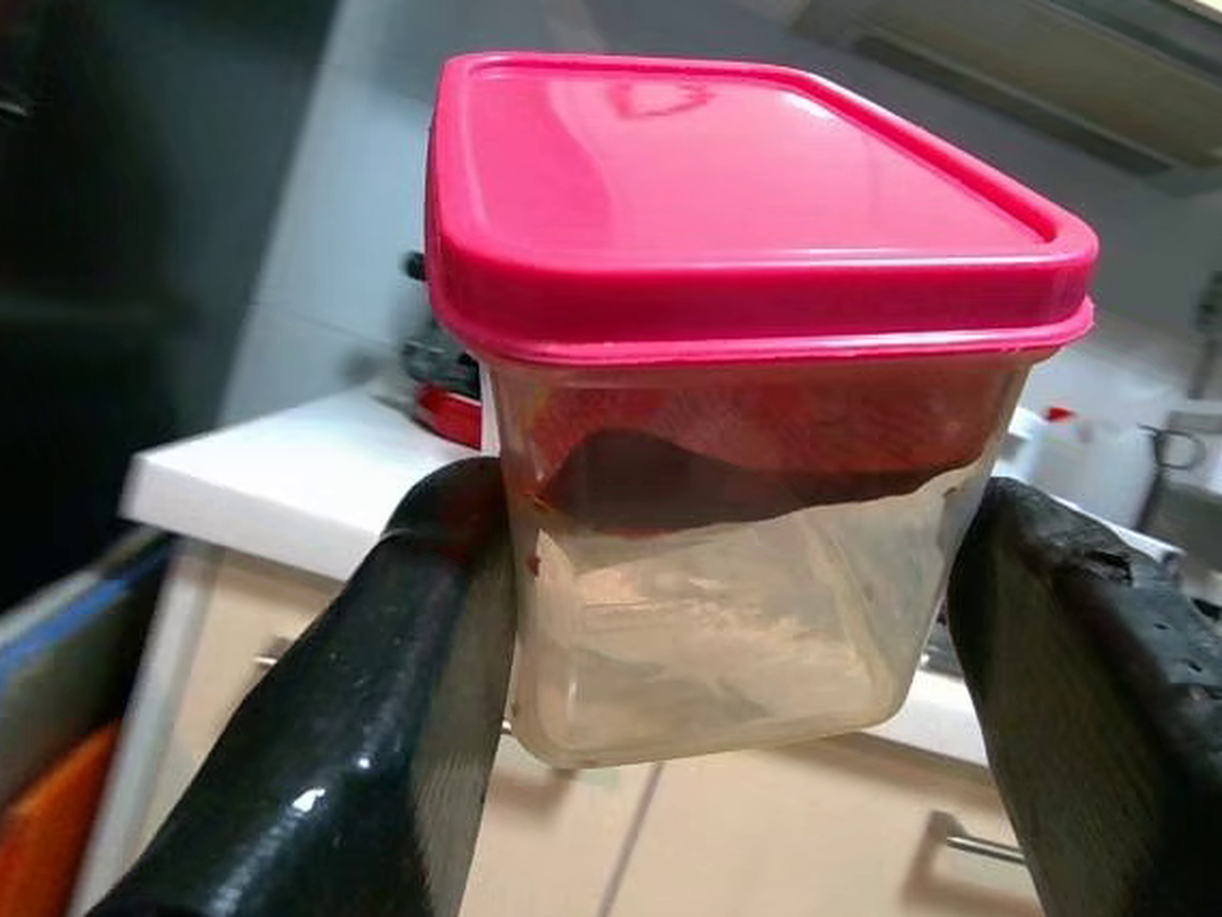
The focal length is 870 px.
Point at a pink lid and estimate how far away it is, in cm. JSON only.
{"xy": [739, 198], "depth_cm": 8.2}
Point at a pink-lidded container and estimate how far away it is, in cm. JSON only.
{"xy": [726, 421], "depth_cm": 7.5}
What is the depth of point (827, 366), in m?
0.069
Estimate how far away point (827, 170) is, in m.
0.098
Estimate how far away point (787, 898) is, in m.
0.543
